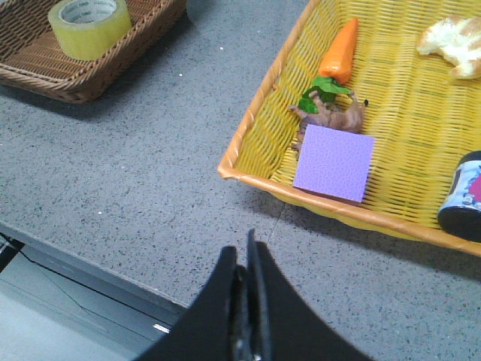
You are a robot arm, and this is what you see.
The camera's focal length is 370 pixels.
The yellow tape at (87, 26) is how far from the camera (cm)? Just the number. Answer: 50.5
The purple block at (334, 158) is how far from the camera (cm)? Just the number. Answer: 32.5
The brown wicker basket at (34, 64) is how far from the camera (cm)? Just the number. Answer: 54.7
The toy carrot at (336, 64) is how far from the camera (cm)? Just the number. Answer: 45.8
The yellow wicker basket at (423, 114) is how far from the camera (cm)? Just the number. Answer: 44.9
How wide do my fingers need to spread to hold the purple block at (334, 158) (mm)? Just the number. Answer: 60
